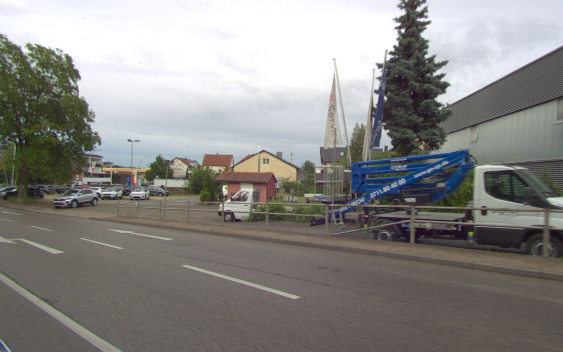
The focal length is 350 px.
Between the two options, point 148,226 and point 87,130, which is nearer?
point 148,226

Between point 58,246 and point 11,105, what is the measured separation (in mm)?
32108

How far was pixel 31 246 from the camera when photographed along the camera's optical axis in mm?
9556

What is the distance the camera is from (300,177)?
2558 inches

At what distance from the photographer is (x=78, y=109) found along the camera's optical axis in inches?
1420

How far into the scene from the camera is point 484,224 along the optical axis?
804 cm

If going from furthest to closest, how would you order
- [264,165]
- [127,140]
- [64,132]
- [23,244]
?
[264,165], [127,140], [64,132], [23,244]

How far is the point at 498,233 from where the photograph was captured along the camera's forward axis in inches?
308

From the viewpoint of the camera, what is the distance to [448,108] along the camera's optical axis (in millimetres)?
15310

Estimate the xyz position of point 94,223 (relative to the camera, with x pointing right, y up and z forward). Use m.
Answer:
(-9.06, -2.27, 17.26)

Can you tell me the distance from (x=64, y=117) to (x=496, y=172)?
3994 centimetres

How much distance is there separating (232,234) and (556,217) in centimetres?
832

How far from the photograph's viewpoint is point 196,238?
11258 mm

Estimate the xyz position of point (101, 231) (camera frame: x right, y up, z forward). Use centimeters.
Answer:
(-690, -206, 1363)

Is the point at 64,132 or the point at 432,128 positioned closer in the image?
the point at 432,128

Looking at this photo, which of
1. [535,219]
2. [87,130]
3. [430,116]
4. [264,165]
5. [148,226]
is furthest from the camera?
[264,165]

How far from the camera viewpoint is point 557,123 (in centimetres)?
1385

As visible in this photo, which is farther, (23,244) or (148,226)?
(148,226)

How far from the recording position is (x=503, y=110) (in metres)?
17.5

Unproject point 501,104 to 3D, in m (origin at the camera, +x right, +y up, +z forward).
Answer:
(11.49, 3.62, 17.99)

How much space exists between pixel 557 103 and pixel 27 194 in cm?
4364

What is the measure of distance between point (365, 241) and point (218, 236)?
4.68 metres

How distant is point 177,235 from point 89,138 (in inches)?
1216
